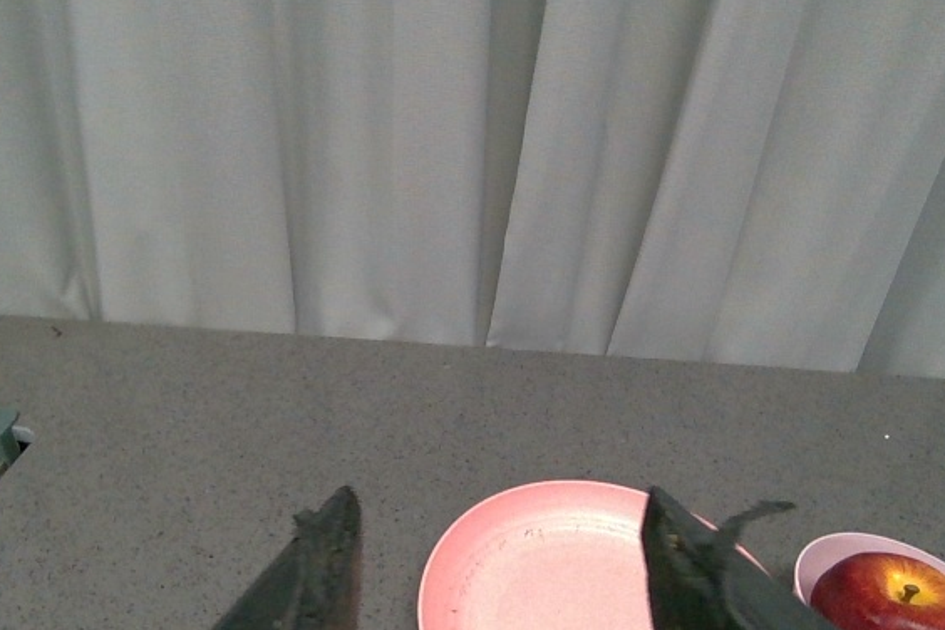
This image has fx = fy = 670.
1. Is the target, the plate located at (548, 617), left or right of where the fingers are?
right
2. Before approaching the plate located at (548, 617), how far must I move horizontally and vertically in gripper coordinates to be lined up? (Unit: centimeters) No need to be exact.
right: 6 centimeters; down: 26 centimeters
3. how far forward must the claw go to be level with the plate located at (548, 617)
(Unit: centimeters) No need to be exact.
21 centimeters
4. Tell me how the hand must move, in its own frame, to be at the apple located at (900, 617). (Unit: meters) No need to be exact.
right: 0.24 meters; down: 0.22 meters; forward: 0.17 meters
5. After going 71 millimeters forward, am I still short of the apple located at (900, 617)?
yes
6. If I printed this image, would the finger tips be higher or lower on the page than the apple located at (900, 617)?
higher
